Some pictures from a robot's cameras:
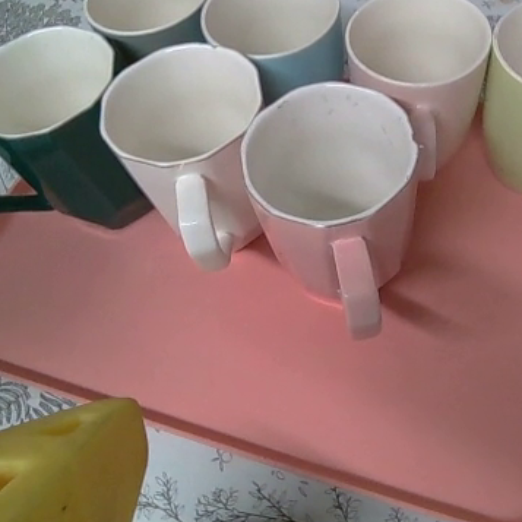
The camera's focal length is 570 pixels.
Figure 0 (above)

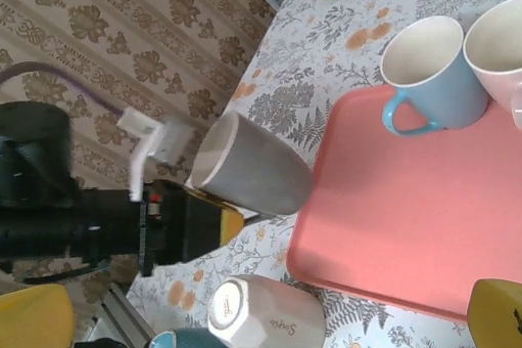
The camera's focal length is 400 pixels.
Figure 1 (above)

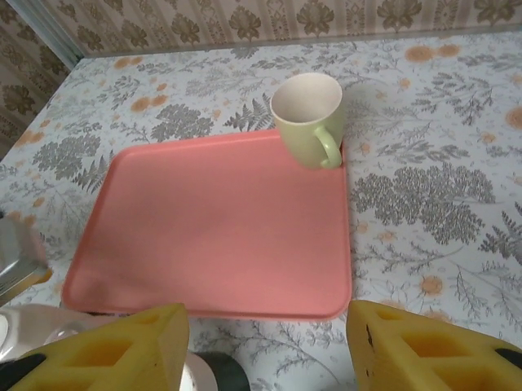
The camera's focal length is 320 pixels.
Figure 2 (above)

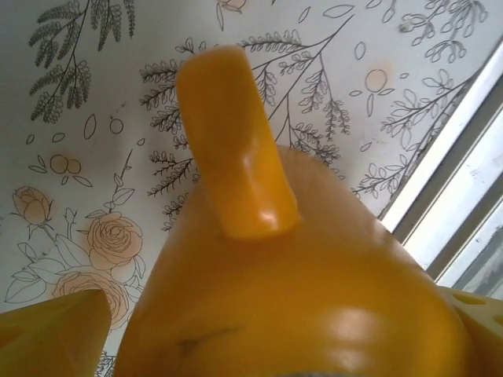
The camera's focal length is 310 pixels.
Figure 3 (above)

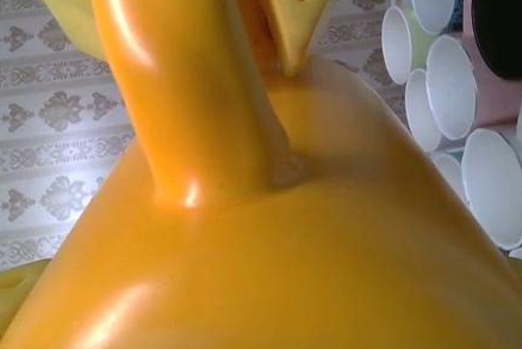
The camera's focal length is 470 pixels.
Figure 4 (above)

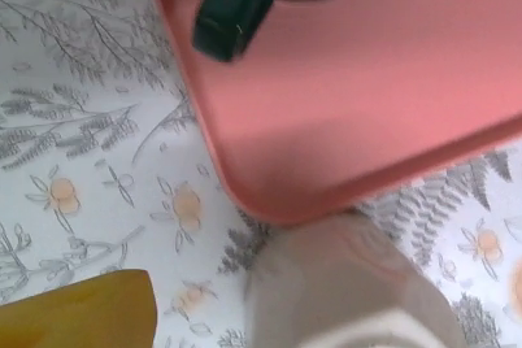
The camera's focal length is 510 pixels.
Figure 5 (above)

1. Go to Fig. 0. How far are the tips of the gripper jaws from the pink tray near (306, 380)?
23.2 cm
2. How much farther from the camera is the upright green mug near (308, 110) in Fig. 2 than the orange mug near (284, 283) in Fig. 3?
35.2 cm
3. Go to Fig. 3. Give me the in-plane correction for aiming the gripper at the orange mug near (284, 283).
Right by 0.3 cm, then up by 3.6 cm
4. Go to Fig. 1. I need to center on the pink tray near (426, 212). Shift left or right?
Right
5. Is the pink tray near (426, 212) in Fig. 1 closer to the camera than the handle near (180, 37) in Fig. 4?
No
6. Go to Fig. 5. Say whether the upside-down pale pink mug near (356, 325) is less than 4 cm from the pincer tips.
No
